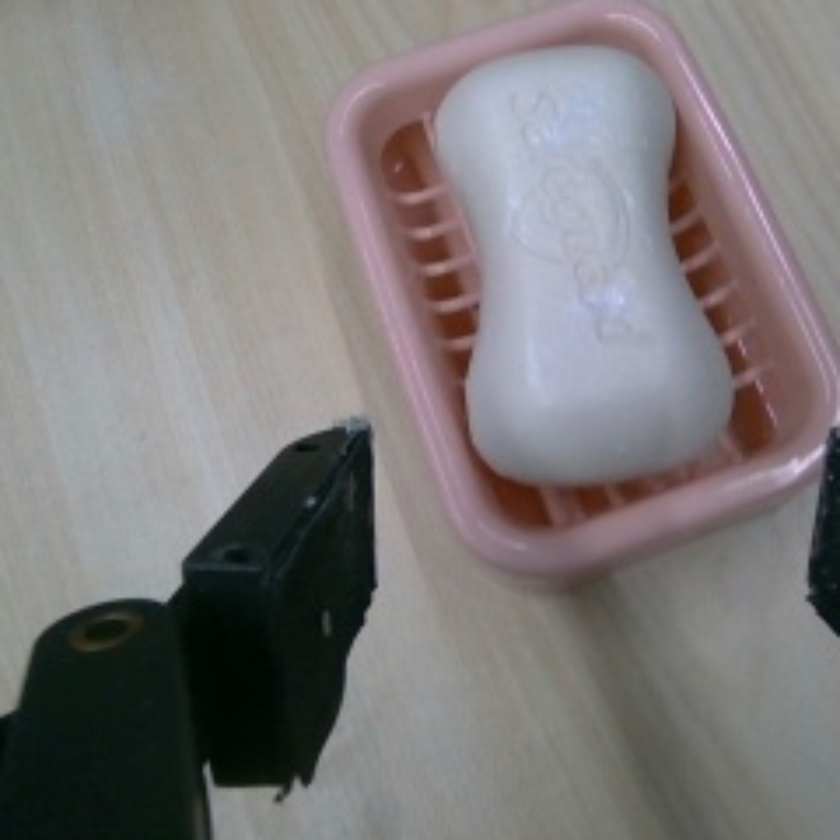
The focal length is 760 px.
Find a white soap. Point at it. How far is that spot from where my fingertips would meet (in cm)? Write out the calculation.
Where the fingertips would meet: at (580, 463), depth ≈ 11.2 cm
White soap: at (586, 264), depth ≈ 14.3 cm
Ahead = object depth - fingertip depth = 14.3 - 11.2 = 3.1 cm
Right of the fingertips ≈ 0.4 cm
Down from the fingertips ≈ -3.6 cm
Straight-line distance = √(ahead² + right² + down²) = √(3.1² + 0.4² + (-3.6)²) = 4.8 cm
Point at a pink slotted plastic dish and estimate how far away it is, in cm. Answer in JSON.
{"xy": [383, 120], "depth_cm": 17.1}
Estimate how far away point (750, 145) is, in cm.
20.1
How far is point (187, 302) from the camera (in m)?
0.20
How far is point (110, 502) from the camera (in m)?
0.18
